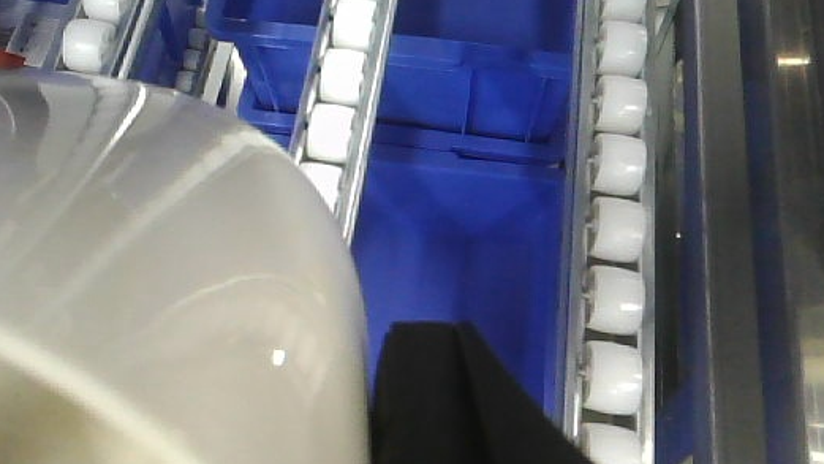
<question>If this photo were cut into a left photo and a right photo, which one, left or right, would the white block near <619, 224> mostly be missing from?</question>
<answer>left</answer>
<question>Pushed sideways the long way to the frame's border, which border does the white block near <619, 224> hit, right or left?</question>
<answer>left</answer>
